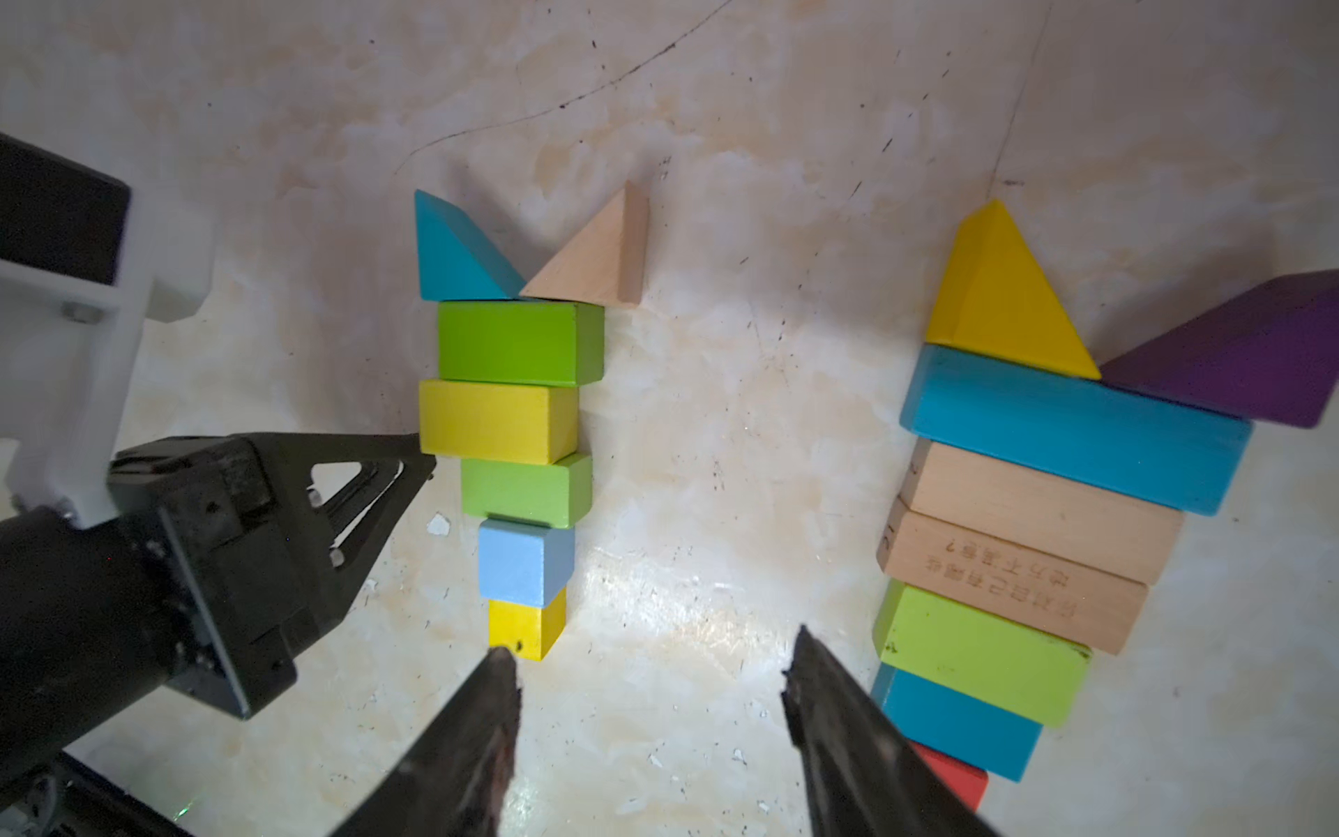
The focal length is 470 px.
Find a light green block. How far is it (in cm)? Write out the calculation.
Position in the image: (973, 652)
Edge pixels: (964, 693), (992, 615)
Size in pixels = √((992 - 964)² + (693 - 615)²) = 83 px
Physical size ≈ 2.9 cm
Distance = focal length × physical size / size in pixels = 470 × 2.9 / 83 = 16.4 cm
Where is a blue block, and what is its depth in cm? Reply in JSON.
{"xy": [1160, 451], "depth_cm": 14.6}
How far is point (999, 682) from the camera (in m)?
0.164
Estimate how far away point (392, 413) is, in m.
0.235
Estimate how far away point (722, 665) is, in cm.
20.5
